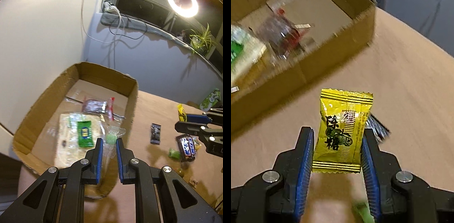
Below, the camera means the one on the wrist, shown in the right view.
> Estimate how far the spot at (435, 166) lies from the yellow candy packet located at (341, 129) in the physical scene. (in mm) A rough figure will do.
In the real scene, the yellow candy packet located at (341, 129) and the spot at (435, 166) are separated by 142 mm, point to point.
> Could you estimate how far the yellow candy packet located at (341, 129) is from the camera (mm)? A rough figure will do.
The camera is separated from the yellow candy packet located at (341, 129) by 115 mm.
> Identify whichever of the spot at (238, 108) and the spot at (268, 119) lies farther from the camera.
Of the spot at (238, 108) and the spot at (268, 119), the one sitting further away is the spot at (268, 119).
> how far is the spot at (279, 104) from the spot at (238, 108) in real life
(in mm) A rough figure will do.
Straight-line distance, the spot at (238, 108) to the spot at (279, 104): 57 mm.
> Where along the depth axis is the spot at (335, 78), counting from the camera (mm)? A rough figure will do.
From the lens, the spot at (335, 78) is about 249 mm away.
